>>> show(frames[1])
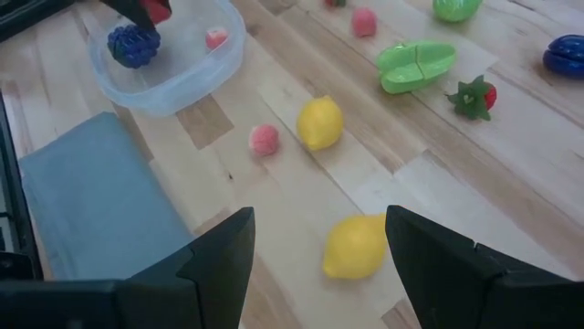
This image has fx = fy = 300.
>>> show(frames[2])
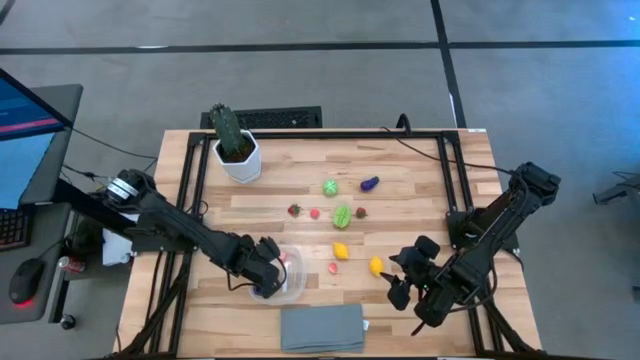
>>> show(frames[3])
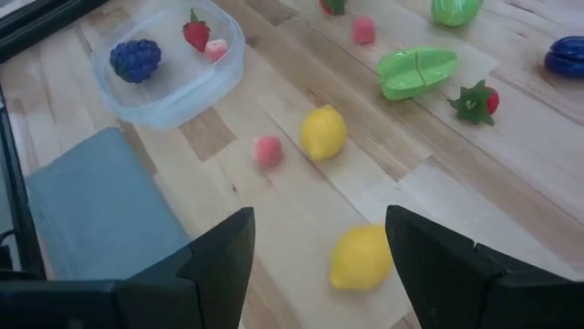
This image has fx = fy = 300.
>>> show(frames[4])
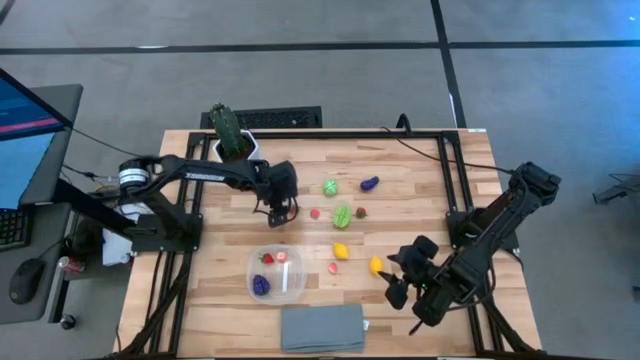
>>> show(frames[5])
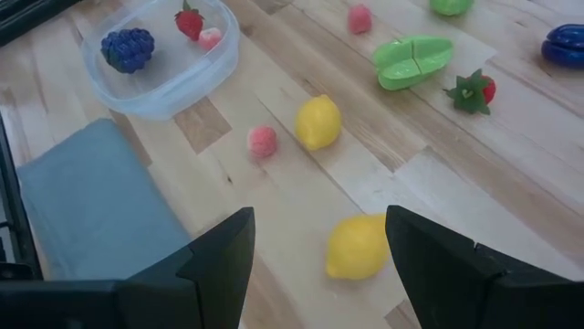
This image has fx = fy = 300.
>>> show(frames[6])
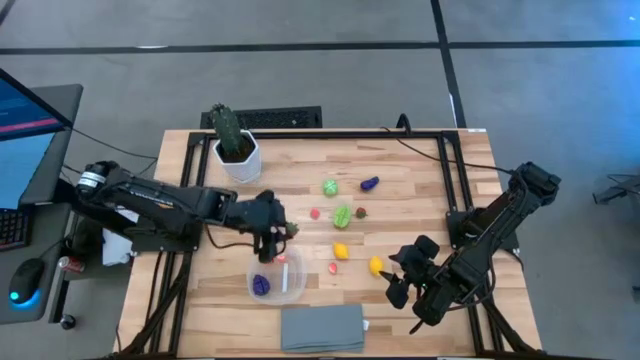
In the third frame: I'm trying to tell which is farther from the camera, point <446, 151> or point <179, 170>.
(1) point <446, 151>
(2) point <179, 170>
(2)
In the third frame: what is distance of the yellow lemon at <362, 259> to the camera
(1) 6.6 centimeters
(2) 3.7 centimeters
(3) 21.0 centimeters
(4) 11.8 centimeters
(3)
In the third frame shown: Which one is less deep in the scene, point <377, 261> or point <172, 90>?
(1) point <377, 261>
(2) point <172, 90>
(1)
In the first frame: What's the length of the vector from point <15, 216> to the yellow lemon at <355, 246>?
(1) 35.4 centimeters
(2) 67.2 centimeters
(1)
